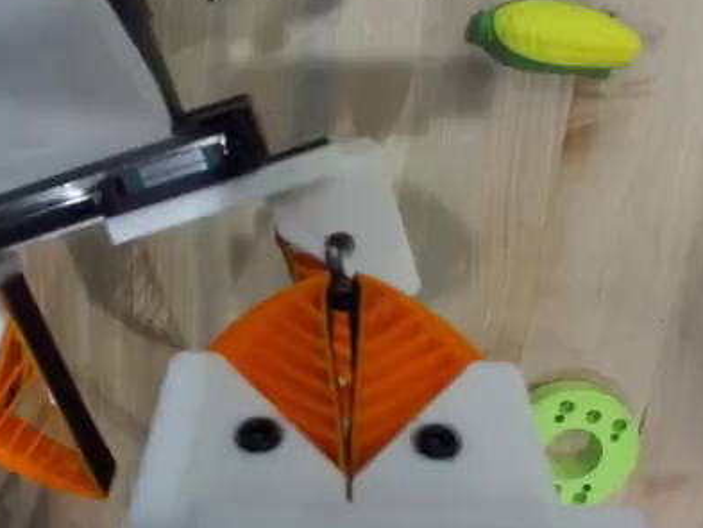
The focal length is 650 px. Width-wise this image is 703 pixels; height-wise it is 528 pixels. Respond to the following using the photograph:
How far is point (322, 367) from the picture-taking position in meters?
0.143

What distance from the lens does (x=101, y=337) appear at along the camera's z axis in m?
0.403

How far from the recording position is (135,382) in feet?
1.355

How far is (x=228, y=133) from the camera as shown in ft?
0.619

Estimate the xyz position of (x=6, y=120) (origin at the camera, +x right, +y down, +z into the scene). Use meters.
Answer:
(-0.080, -0.033, 0.150)

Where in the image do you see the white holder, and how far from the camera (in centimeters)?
(369, 181), 20.7 centimeters

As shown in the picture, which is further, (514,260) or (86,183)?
(514,260)

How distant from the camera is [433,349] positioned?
0.147 m

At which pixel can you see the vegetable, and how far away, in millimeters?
(557, 36), 341 millimeters

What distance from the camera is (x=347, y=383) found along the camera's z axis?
0.457 ft

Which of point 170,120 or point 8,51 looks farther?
point 170,120

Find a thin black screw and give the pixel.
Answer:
[340, 264]

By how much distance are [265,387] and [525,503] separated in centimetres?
5.6

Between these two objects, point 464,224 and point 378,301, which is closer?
point 378,301

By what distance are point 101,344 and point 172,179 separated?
0.251 metres

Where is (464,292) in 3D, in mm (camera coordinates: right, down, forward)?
(70, 18, 410)

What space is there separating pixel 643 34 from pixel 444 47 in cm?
11.3

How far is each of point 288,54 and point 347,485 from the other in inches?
11.81

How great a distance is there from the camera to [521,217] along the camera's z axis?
399 millimetres

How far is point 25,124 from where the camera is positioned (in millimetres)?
154
